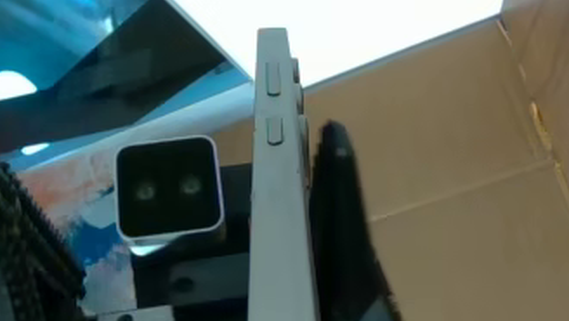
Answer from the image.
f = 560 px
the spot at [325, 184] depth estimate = 12.5 centimetres.
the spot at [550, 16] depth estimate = 61.0 centimetres.
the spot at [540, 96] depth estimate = 74.6 centimetres.
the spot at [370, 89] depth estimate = 85.3 centimetres.
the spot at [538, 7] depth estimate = 64.0 centimetres.
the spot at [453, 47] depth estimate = 83.2 centimetres.
